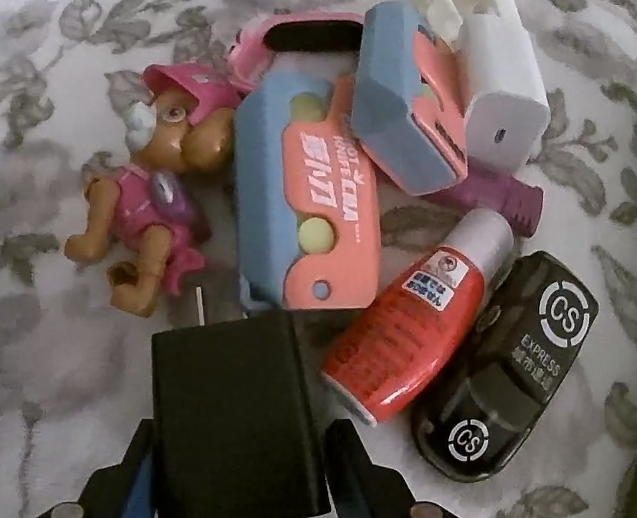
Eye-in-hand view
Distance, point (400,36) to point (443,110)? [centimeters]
2.7 centimeters
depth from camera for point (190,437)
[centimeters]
9.2 centimeters
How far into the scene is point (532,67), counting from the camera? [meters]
0.123 meters
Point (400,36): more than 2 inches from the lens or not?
Yes
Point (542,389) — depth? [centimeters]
10.1 centimeters
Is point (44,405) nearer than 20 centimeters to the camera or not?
Yes
